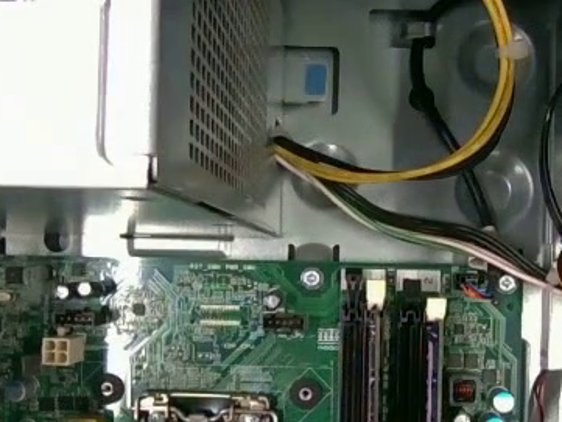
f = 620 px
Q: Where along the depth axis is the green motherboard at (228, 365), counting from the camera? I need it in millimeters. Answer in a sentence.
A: The green motherboard at (228, 365) appears at a camera distance of 231 mm.
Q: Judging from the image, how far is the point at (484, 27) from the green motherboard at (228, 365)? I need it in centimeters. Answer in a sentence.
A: The 3D distance between the point at (484, 27) and the green motherboard at (228, 365) comes to 16.5 cm.
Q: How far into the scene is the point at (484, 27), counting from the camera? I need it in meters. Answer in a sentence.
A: In this image, the depth of the point at (484, 27) is roughly 0.243 m.
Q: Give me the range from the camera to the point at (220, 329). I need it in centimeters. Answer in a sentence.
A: The point at (220, 329) lies at roughly 23.3 cm from the camera.
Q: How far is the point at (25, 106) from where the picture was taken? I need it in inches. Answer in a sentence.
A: The z-distance from the camera to the point at (25, 106) is 3.8 in.
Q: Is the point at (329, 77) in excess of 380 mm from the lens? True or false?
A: false
